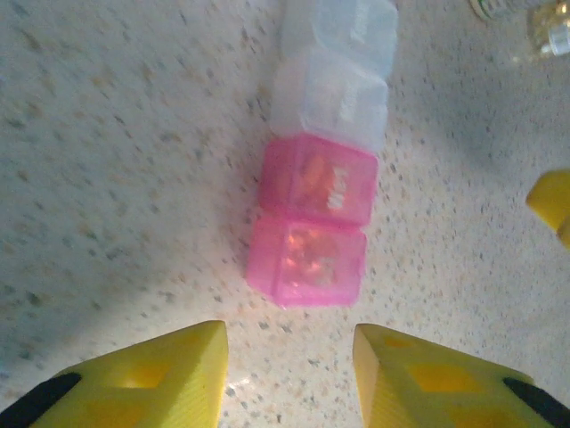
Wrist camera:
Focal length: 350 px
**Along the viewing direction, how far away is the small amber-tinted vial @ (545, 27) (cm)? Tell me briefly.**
I'd say 24.2cm.

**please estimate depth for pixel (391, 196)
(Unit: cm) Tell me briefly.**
Estimated at 17.3cm.

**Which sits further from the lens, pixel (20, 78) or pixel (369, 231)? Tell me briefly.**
It would be pixel (369, 231).

